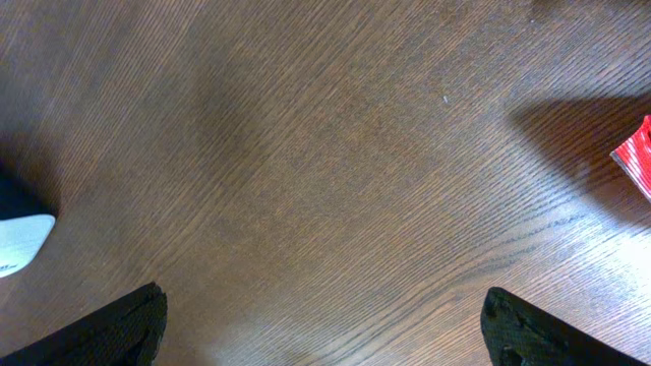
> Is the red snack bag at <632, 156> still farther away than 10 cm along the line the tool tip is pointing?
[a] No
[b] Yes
[a] No
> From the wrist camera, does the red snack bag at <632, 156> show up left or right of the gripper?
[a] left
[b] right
[b] right
